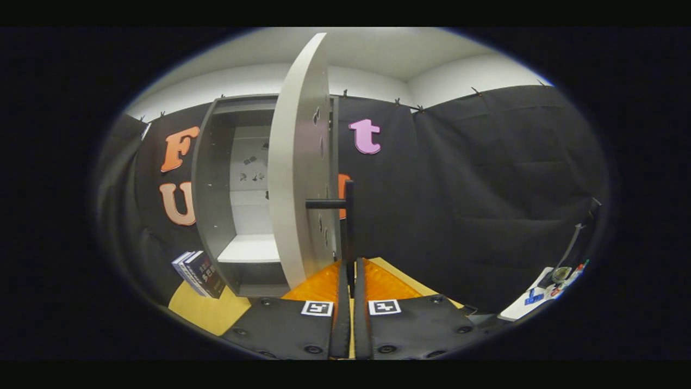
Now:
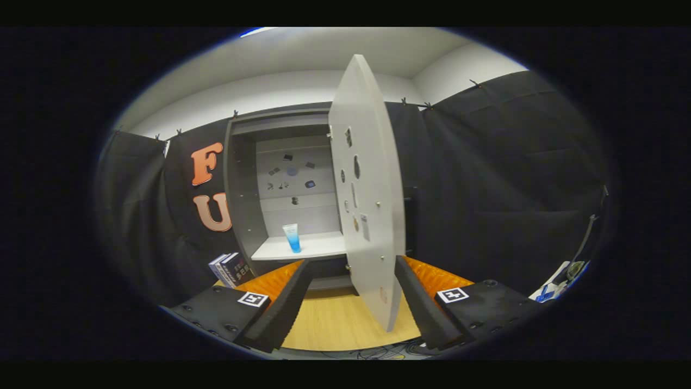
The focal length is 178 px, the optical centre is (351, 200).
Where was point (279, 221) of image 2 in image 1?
[249, 217]
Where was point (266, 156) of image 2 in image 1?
[244, 144]
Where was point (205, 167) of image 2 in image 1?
[177, 152]
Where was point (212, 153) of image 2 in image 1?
[187, 138]
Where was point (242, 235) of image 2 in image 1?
[206, 230]
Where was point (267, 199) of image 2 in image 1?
[238, 192]
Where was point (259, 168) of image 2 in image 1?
[234, 156]
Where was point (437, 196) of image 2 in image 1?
[419, 200]
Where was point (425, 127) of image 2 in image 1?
[415, 129]
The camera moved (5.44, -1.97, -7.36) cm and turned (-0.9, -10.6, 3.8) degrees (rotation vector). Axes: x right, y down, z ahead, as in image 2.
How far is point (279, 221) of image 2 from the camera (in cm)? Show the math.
In image 1: (249, 217)
Lens distortion: too large to triangulate
Depth ≈ 80.8 cm
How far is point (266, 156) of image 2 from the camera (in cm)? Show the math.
In image 1: (244, 144)
Lens distortion: too large to triangulate
Depth ≈ 76.7 cm
